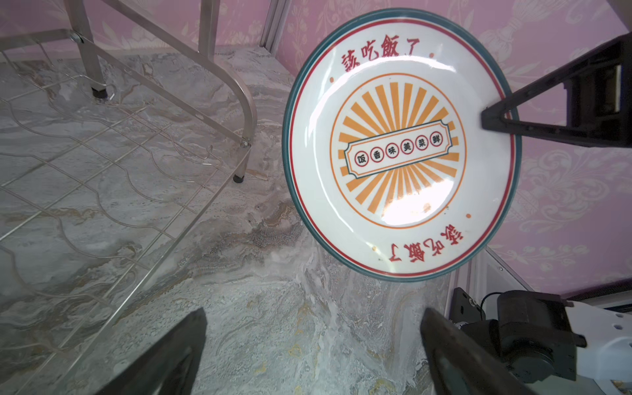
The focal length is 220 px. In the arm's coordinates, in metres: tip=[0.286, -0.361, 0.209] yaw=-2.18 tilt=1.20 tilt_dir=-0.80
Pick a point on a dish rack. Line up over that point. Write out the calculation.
Dish rack: at (95, 144)
Where the gripper would land: (230, 359)
Offset right in the picture ≈ -0.222 m
Offset up in the picture ≈ 0.210 m
Picture right, in the arm's axes = (cos(yaw), sin(yaw)) = (cos(-2.18), sin(-2.18)) = (-0.572, -0.820)
Picture up, in the arm's axes = (-sin(yaw), cos(yaw)) = (0.820, -0.572)
Move = offset right × picture right + offset up × picture up = -0.222 × (-0.572, -0.820) + 0.210 × (0.820, -0.572) = (0.299, 0.062) m
Target = tip + move = (0.286, -0.361) + (0.299, 0.062) = (0.585, -0.299) m
Distance to move = √(0.299² + 0.062²) = 0.305 m
Already lined up (within 0.02 m)? 0.305 ≥ 0.02, so no
